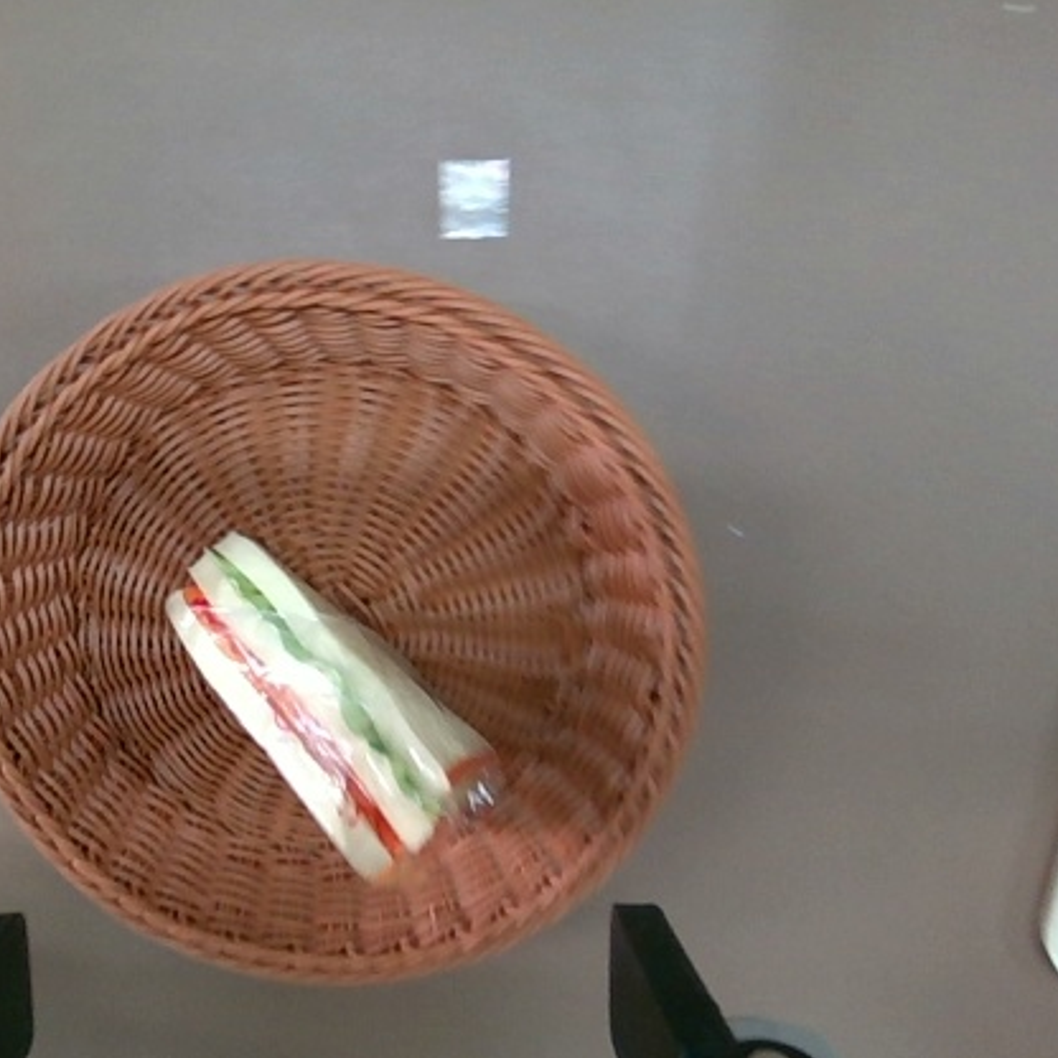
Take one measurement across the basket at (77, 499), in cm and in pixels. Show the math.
True size ≈ 28.9 cm
Opposite edges: (324, 265), (324, 980)
Apparent size = 980 - 265 = 715 px
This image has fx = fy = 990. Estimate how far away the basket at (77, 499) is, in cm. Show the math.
Distance from the camera = focal length × true size / apparent size = 990 × 28.9 / 715 = 40.0 cm
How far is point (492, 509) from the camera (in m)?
0.408
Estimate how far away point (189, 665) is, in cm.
42.5
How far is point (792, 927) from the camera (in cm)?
46.5
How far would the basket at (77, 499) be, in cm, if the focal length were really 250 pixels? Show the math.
Distance from the camera = focal length × true size / apparent size = 250 × 28.9 / 715 = 10.1 cm
